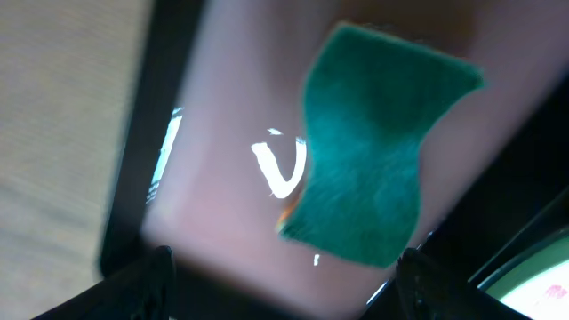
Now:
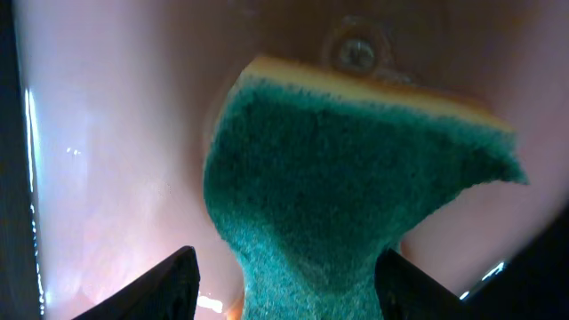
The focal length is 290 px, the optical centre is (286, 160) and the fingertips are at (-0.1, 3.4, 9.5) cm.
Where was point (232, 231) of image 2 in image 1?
[312, 118]
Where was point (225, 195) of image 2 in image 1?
[317, 92]
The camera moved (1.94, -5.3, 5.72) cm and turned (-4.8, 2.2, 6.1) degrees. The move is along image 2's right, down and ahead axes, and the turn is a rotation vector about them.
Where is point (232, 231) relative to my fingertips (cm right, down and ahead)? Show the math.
Match in image 1: (312, 118)
Lens distortion: small
Without the rotation = (312, 118) rotated by (4.8, -2.2, -6.1) degrees = (295, 91)
Shift in y = 91 - 231 = -140 px
Pixels from centre = 91 - 160 = -69 px
Depth = (focal length * move down - pixels from centre * move ahead) / shift = (290 * (-5.3) - (-69) * 5.72) / (-140) = (-1537 - (-394.68)) / (-140) = -1142.32 / (-140) = 8.2 cm
Right of the camera = (x - centre x) * depth / focal length = (232 - 286) * 8.2 / 290 = -1.5 cm
Down from the camera = (y - centre y) * depth / focal length = (231 - 160) * 8.2 / 290 = 2.0 cm
From the fingertips = (right, down, depth) - fingertips = (-1.5, 2.0, 8.2) - (-0.1, 3.4, 9.5) = (-1.4, -1.4, -1.3) cm
Between the fingers? no
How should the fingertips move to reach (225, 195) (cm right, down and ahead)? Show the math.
Match in image 1: (317, 92)
Lens distortion: small
Without the rotation = (317, 92) rotated by (4.8, -2.2, -6.1) degrees = (298, 64)
Shift in y = 64 - 195 = -131 px
Pixels from centre = 64 - 160 = -96 px
Depth = (focal length * move down - pixels from centre * move ahead) / shift = (290 * (-5.3) - (-96) * 5.72) / (-131) = (-1537 - (-549.12)) / (-131) = -987.88 / (-131) = 7.5 cm
Right of the camera = (x - centre x) * depth / focal length = (225 - 286) * 7.5 / 290 = -1.6 cm
Down from the camera = (y - centre y) * depth / focal length = (195 - 160) * 7.5 / 290 = 0.9 cm
From the fingertips = (right, down, depth) - fingertips = (-1.6, 0.9, 7.5) - (-0.1, 3.4, 9.5) = (-1.5, -2.5, -2.0) cm
Between the fingers? no
